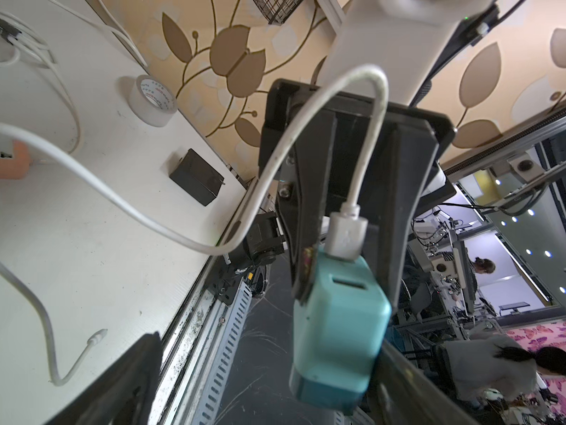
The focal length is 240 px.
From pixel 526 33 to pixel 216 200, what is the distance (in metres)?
0.700

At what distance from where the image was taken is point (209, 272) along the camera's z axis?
0.466 m

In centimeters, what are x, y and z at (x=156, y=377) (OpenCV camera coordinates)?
(-5.0, 6.0, 8.8)

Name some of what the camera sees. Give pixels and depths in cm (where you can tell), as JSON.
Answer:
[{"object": "teal USB charger", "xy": [338, 331], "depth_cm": 8.1}, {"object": "small black box", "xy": [196, 176], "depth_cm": 48.7}, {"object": "white cable", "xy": [107, 191]}]

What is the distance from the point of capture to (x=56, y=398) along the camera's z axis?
237 millimetres

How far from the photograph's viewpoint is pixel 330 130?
0.357 feet

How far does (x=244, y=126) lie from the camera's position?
26.90 inches

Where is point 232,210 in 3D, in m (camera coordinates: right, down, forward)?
(-0.133, -0.004, 0.601)

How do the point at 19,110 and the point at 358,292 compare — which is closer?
the point at 358,292

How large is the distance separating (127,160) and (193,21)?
0.383 m

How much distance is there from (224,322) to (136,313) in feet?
0.526

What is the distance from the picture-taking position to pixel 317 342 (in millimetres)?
82

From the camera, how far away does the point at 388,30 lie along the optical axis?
10.9cm

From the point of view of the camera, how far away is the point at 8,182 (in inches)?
10.74

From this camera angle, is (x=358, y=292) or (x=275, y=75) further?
(x=275, y=75)

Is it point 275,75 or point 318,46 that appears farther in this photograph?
point 275,75

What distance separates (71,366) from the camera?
25.6 centimetres

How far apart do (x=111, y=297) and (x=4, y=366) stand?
4.41 inches
